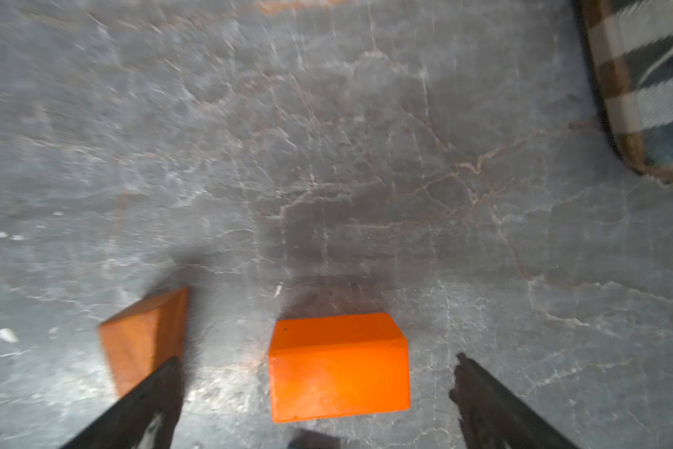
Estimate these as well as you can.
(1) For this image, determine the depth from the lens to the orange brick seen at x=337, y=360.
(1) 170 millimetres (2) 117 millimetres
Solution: 2
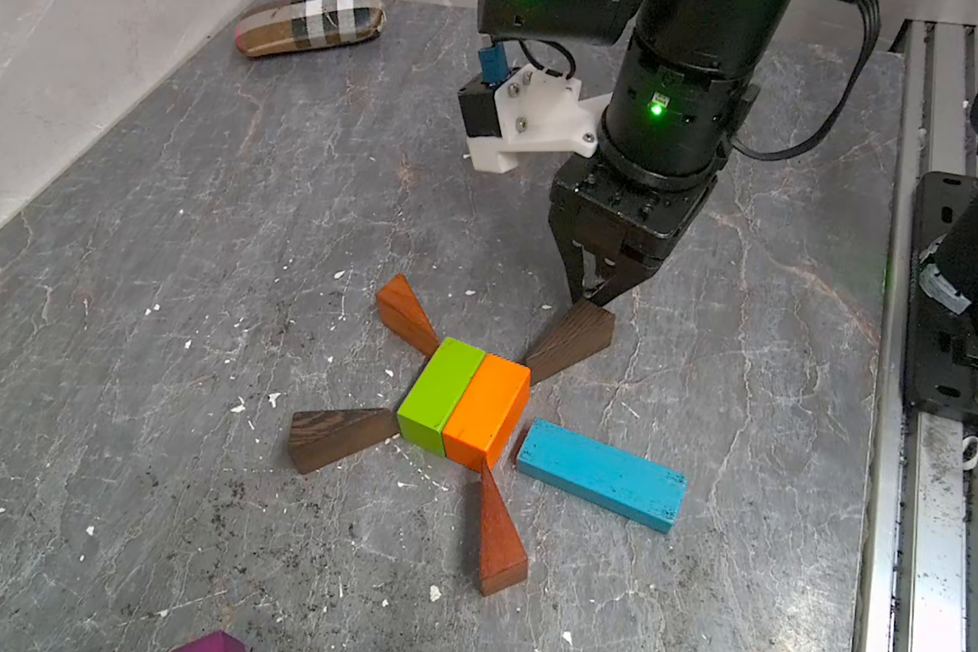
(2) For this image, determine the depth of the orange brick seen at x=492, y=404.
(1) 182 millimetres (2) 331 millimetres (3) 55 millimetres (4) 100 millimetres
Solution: 2
